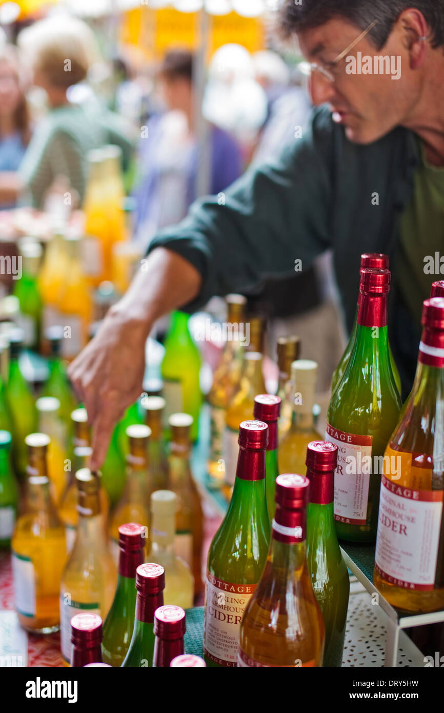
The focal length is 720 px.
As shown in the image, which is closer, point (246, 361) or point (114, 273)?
point (246, 361)

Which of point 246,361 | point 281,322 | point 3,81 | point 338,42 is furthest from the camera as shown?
point 3,81

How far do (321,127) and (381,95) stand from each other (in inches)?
13.0

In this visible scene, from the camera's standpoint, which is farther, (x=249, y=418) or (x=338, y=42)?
(x=249, y=418)

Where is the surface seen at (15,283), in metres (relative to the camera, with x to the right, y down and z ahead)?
(-0.69, -0.24, 2.42)

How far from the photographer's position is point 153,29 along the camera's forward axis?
13.9 ft

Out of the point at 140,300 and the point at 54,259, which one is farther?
the point at 54,259

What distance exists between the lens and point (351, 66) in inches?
40.9

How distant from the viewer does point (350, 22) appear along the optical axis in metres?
1.01

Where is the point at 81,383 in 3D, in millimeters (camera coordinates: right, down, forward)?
(-235, 46, 1215)

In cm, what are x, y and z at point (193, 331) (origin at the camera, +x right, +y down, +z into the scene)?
(-9, -7, 217)

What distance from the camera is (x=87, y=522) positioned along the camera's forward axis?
1.15 meters

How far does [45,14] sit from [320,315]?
198 inches

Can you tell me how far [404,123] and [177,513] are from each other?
2.62 feet

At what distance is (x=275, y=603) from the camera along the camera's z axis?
0.72m

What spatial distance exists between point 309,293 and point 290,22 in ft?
6.46

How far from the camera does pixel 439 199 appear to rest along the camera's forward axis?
1.18m

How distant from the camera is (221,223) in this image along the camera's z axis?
1.42 metres

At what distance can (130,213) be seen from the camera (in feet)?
8.34

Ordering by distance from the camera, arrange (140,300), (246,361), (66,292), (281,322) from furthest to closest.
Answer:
(281,322)
(66,292)
(246,361)
(140,300)

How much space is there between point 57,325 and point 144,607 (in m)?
1.35

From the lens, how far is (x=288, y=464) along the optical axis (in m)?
1.23

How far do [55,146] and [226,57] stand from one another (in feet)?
7.70
